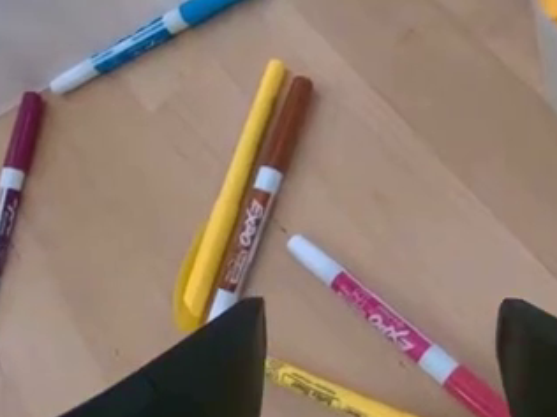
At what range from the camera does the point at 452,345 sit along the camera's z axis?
0.220 meters

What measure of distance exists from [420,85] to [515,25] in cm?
4.8

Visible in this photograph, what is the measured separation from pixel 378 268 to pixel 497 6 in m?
0.129

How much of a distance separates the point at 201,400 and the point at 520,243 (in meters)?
0.186

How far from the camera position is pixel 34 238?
324 millimetres

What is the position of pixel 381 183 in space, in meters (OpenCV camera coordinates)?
(0.046, -0.011, 0.251)

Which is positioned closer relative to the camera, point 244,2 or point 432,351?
point 432,351

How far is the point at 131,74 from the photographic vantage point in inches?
12.90

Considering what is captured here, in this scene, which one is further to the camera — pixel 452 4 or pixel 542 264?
pixel 452 4

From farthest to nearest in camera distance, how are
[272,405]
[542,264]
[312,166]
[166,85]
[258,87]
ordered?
[166,85], [258,87], [312,166], [272,405], [542,264]

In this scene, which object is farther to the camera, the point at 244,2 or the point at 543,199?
the point at 244,2

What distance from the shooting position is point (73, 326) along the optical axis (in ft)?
0.976

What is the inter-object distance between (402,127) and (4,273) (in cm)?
23.0

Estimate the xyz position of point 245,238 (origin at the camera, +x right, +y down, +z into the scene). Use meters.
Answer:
(-0.014, 0.014, 0.262)

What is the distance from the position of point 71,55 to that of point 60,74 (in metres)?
0.016

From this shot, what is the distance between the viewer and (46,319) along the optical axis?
1.004ft

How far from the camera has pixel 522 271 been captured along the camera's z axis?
0.216 meters

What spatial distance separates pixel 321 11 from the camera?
0.288 m

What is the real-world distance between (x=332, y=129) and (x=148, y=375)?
208 mm

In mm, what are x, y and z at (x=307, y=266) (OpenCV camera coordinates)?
(14, 26, 249)

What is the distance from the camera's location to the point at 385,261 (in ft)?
0.789

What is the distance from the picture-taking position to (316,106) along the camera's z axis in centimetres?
27.5

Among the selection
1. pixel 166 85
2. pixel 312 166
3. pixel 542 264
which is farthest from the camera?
pixel 166 85
